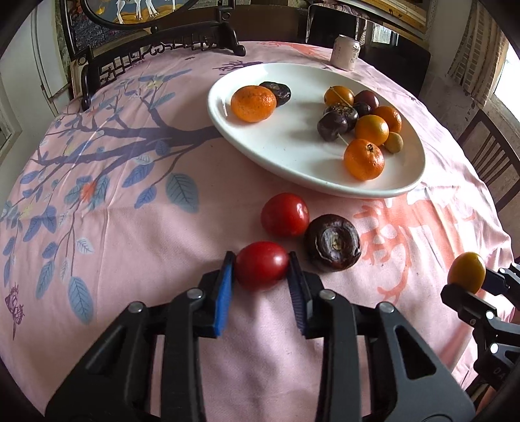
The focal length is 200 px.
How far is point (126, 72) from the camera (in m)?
0.321
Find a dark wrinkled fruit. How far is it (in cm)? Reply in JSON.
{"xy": [331, 239], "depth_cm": 12.0}
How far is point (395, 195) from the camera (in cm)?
12.4
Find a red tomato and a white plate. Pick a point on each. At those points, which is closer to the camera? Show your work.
Red tomato: pixel (284, 217), depth ~ 11.9 cm
White plate: pixel (286, 144), depth ~ 18.2 cm
Comparison: 11.9 < 18.2
Closer to the camera: red tomato
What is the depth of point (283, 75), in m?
0.249
